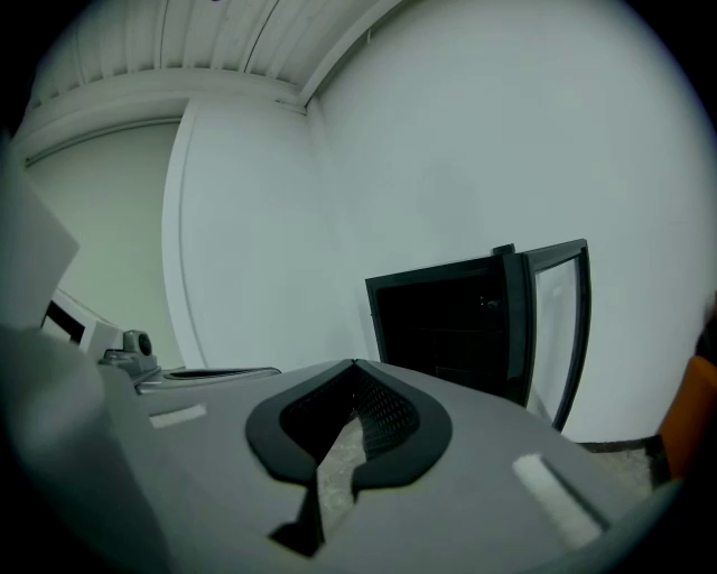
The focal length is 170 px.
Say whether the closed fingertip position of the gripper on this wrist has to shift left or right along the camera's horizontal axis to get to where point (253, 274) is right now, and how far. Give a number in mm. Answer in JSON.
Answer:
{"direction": "left", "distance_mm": 544}

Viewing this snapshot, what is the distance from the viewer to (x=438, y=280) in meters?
0.35

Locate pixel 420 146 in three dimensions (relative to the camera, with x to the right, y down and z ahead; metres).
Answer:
(0.283, -0.617, 0.614)

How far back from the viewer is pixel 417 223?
2.385ft

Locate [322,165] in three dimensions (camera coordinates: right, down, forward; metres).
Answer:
(-0.277, -0.906, 1.134)

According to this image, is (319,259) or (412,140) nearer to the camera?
(412,140)

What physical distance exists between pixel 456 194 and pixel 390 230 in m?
0.36

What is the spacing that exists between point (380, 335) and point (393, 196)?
2.196 feet

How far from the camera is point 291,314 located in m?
0.91

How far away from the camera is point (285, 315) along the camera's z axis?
88.9cm

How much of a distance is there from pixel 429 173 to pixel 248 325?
112.4 centimetres

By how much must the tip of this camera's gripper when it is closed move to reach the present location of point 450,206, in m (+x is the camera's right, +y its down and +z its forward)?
(0.382, -0.360, 0.492)

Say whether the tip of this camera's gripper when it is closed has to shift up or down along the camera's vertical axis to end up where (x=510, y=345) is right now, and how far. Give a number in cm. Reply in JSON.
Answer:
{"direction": "down", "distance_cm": 5.6}

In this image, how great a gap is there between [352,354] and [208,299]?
93.2cm

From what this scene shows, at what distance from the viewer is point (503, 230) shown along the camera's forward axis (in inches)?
18.60

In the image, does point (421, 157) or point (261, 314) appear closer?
point (421, 157)

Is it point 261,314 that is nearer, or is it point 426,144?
point 426,144

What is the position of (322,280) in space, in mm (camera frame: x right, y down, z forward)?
(-229, -13, 1057)

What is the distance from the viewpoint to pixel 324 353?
1006mm

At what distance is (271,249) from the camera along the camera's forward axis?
881mm

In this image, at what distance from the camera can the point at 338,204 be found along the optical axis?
1086mm

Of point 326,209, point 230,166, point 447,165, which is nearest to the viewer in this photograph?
point 447,165

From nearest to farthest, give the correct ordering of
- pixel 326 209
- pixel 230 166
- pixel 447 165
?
pixel 447 165 → pixel 230 166 → pixel 326 209

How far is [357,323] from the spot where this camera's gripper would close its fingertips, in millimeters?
1031

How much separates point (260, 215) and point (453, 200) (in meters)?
0.98

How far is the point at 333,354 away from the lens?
1.04 m

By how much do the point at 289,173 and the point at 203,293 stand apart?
0.90 m
